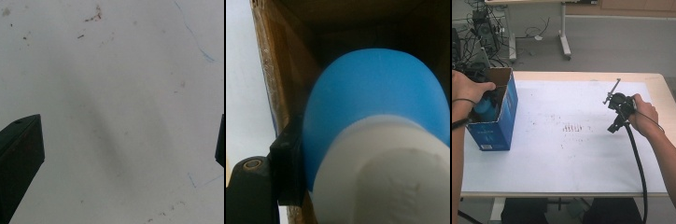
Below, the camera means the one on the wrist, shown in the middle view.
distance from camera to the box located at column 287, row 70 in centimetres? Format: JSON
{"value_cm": 10.6}

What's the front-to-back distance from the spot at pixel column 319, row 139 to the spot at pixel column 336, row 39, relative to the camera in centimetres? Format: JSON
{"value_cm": 17.1}

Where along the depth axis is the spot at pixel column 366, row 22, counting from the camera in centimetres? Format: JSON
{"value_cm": 20.4}

